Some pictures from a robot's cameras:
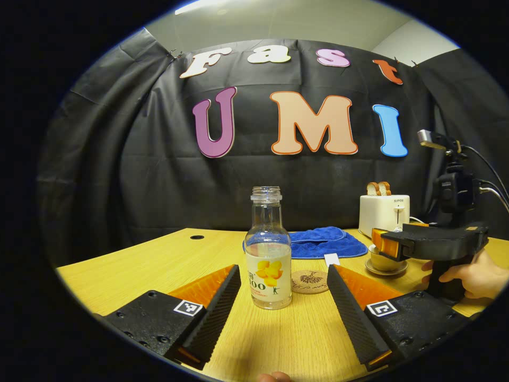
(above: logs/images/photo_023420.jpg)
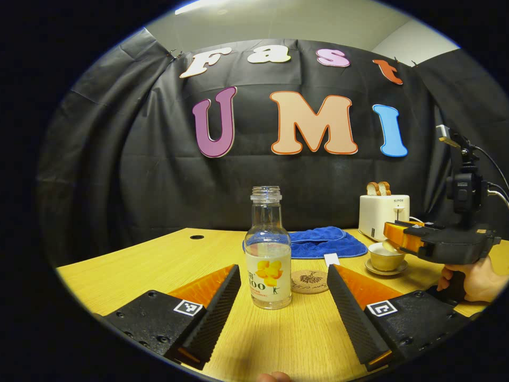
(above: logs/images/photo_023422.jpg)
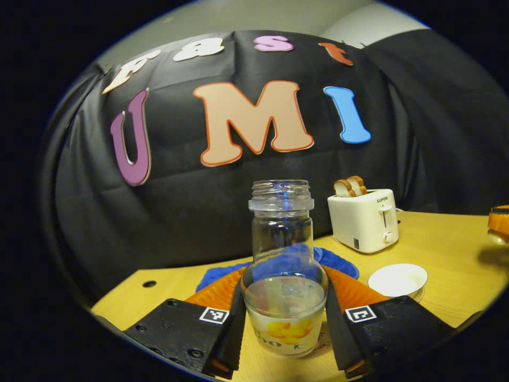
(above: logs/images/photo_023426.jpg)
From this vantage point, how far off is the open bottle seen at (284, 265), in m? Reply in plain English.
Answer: The depth is 0.089 meters.
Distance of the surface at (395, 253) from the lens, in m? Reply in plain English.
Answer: Around 0.278 meters.
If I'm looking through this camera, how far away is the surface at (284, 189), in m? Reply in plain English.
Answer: Roughly 0.093 meters from the viewpoint.
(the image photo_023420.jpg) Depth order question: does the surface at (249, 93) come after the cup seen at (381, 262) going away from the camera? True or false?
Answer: true
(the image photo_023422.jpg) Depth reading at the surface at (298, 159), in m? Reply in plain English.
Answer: It's about 0.616 meters away.
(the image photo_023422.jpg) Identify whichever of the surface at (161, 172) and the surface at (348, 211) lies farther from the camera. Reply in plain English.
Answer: That would be the surface at (161, 172).
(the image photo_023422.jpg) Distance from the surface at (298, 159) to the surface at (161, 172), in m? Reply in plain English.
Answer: approx 0.624 meters
